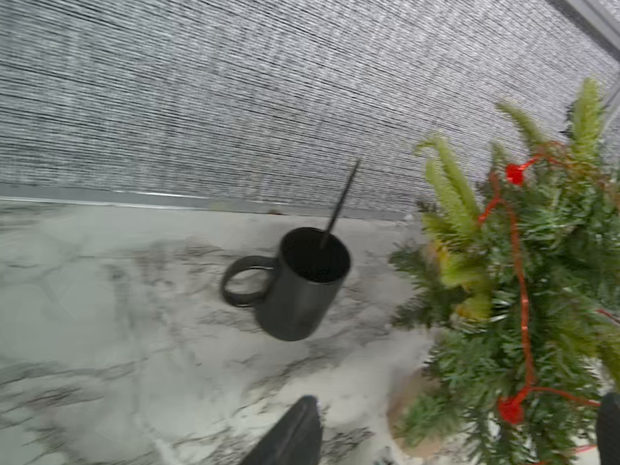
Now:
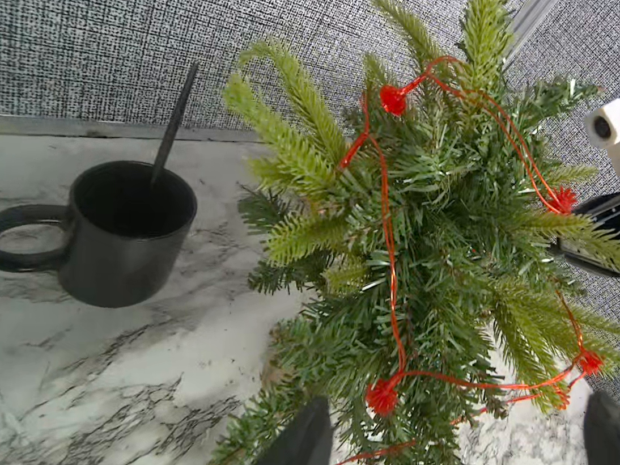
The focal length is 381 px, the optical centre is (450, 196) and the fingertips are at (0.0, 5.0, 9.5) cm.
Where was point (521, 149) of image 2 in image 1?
[619, 209]
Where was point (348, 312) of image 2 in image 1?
[484, 335]
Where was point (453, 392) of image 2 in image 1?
[572, 412]
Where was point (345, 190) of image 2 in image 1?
[485, 237]
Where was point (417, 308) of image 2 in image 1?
[535, 339]
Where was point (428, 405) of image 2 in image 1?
[548, 423]
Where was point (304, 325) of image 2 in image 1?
[457, 337]
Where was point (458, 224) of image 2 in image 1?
[569, 267]
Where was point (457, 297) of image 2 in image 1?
[572, 325]
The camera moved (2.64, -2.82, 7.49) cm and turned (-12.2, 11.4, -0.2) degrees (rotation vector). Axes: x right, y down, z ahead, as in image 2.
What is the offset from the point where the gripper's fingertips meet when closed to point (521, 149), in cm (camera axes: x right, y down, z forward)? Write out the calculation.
Match in image 1: (619, 209)
Lens distortion: small, but non-square pixels can throw off triangulation
Depth ~ 24.1 cm
Right of the camera ~ 4.5 cm
Down from the camera ~ -2.8 cm
From the fingertips = (right, down, depth) - fingertips = (4.5, -2.8, 24.1) - (0.0, 5.0, 9.5) = (4.5, -7.8, 14.6) cm
Would closing now pinch that exact spot? no
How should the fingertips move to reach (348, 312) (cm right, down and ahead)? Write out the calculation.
Match in image 1: (484, 335)
Lens distortion: small
With the camera's turn undone = (484, 335) rotated by (12.2, -11.4, 0.2) degrees = (408, 248)
Disparity in y = 248 - 312 = -64 px
Pixels from centre = 248 - 196 = 52 px
Depth = (focal length * move down - pixels from centre * move ahead) / disparity = (381 * (-2.82) - 52 * 7.49) / (-64) = (-1074.42 - 389.48) / (-64) = -1463.9 / (-64) = 22.9 cm
Right of the camera ~ -6.1 cm
Down from the camera ~ 6.5 cm
From the fingertips = (right, down, depth) - fingertips = (-6.1, 6.5, 22.9) - (0.0, 5.0, 9.5) = (-6.1, 1.5, 13.4) cm
Would closing now pinch that exact spot? no
